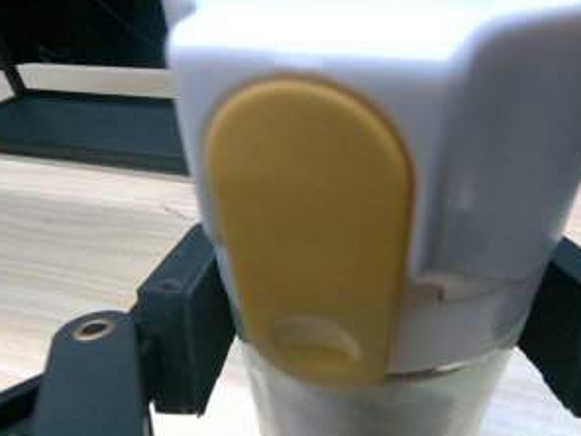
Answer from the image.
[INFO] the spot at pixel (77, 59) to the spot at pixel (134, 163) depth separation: 1.304 m.
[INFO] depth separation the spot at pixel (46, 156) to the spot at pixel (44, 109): 0.068 m.
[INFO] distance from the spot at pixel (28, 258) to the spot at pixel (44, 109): 0.242 m.
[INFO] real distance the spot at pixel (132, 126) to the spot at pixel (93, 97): 0.104 m.
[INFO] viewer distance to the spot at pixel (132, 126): 0.387 m.
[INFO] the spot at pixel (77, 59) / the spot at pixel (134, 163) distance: 1.563 m.
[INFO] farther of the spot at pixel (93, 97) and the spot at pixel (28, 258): The spot at pixel (93, 97).
